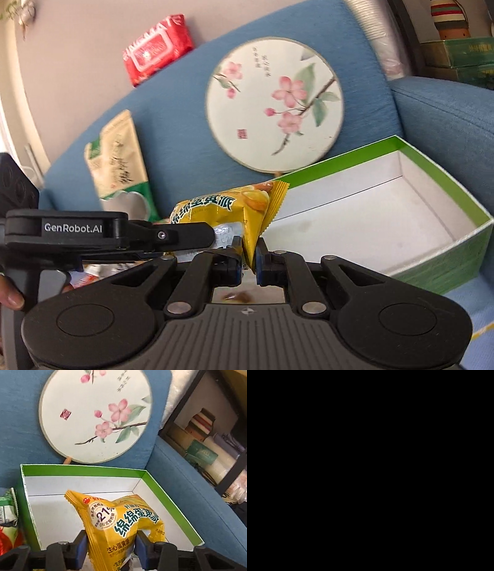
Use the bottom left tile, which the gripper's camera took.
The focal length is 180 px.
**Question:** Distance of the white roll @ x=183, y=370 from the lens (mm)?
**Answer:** 416 millimeters

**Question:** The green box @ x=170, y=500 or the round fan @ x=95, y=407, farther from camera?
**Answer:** the green box

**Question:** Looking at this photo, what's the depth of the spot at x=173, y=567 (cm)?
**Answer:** 7.0 centimeters

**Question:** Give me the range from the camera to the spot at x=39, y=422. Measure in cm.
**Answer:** 25.8 centimeters

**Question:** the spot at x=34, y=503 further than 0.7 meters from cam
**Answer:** no

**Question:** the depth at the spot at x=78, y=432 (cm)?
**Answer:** 29.3 centimeters

